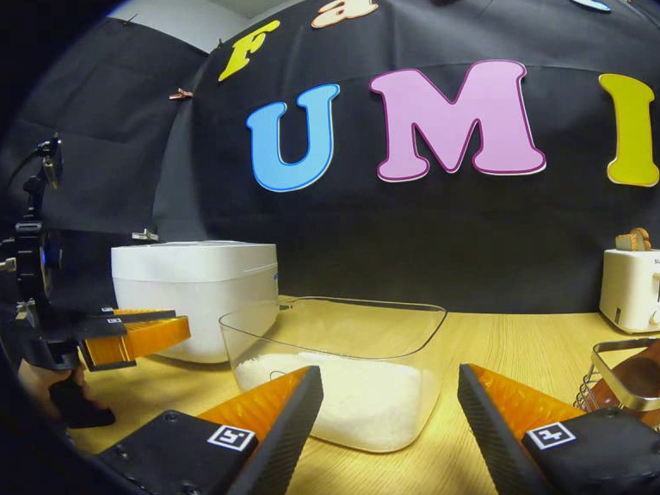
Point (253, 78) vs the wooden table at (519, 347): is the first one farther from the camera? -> Yes.
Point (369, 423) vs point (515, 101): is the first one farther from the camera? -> No.
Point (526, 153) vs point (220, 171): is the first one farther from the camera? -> No.
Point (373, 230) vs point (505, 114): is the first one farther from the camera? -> Yes.
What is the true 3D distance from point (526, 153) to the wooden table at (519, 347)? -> Approx. 41.3 cm.
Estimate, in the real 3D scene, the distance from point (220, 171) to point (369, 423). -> Approx. 88.4 cm.
